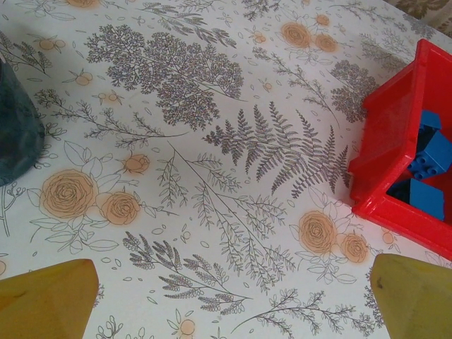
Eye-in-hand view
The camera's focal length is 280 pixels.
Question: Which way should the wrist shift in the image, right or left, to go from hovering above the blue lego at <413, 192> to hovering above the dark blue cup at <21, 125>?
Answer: left

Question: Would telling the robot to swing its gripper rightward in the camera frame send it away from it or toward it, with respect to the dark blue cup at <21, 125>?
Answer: away from it

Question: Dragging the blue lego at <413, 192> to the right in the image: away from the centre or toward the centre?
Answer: away from the centre

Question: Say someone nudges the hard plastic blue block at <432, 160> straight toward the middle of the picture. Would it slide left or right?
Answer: left

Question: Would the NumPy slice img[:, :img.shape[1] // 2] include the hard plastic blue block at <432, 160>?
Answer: no

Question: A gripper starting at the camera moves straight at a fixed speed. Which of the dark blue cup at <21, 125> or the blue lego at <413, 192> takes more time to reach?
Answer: the blue lego

